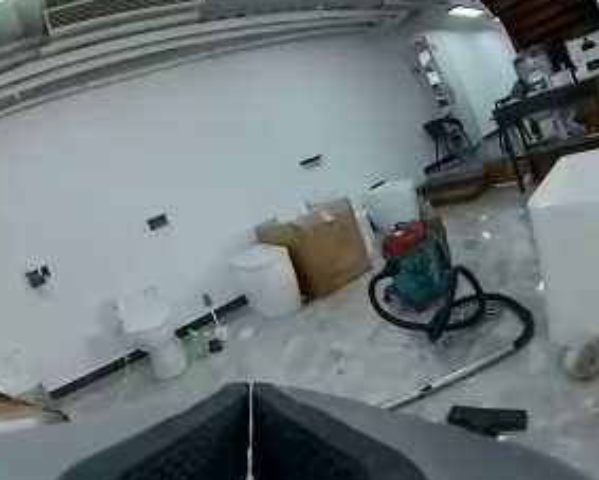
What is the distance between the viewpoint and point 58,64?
5.956ft

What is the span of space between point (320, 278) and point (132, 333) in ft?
4.63

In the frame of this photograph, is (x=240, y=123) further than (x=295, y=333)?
Yes

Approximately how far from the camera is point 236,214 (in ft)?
9.88

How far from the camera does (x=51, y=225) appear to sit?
216.5 cm

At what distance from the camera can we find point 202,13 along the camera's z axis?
8.938 feet

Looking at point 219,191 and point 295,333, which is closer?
point 295,333

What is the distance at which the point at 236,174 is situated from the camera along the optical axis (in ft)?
9.91

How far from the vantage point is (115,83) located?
244.0 cm

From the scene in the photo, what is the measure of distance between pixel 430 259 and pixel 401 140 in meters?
2.89

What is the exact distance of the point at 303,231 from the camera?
2.39 metres

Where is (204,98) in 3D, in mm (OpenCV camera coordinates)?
(-916, -1405, 2872)

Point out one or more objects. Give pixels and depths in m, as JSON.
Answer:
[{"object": "nozzle", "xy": [489, 419], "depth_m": 0.885}]

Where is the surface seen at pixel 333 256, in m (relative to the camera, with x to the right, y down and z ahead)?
(0.266, 0.133, 2.509)

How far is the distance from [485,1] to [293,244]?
420.9 centimetres

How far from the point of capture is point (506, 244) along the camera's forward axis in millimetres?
2090

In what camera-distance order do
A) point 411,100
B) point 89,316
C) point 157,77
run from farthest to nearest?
1. point 411,100
2. point 157,77
3. point 89,316

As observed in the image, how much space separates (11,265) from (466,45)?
299.50 inches
